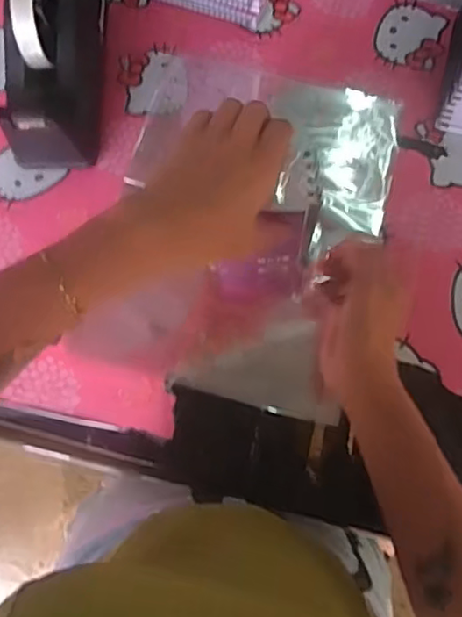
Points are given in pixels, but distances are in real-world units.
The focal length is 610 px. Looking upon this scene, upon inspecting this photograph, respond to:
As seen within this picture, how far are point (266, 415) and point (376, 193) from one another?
0.761ft

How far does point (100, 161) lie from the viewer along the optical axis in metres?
0.61

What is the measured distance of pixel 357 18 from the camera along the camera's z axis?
0.63 metres

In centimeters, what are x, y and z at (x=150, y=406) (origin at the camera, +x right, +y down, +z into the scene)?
(-7.0, 8.4, 55.8)

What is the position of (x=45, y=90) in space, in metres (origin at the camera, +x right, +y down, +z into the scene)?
(-0.171, -0.202, 0.553)

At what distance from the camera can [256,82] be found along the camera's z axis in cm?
62.6

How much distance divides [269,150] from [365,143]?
0.660ft

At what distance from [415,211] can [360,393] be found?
8.70 inches

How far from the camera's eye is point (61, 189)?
613 mm

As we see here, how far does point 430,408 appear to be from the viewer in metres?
0.55

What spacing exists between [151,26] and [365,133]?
0.27 meters

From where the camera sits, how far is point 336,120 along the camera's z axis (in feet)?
1.98

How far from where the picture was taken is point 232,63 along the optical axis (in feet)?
2.07

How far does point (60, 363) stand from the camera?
56.9 centimetres

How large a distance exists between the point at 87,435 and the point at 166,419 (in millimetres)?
71

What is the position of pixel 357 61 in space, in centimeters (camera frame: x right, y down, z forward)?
(13.6, -26.5, 62.4)

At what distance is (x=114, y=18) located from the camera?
25.54 inches

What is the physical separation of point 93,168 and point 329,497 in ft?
1.25
